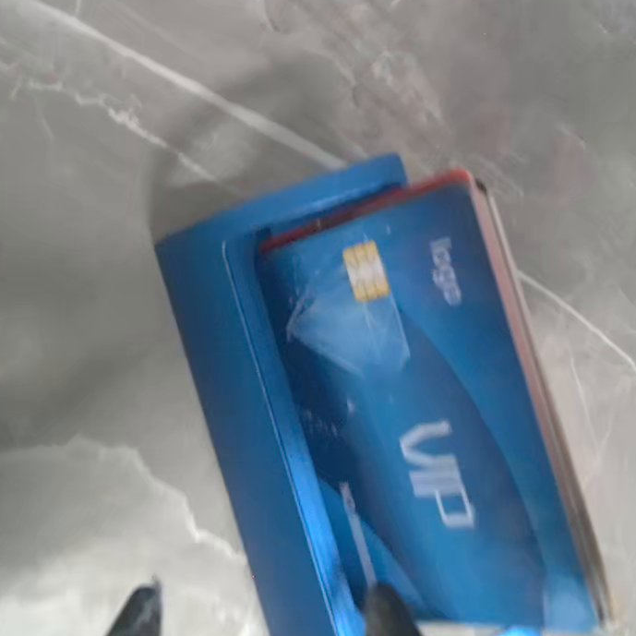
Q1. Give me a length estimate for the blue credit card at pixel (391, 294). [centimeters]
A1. 8.3 cm

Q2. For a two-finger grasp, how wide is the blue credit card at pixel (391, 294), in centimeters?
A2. 5.2 cm

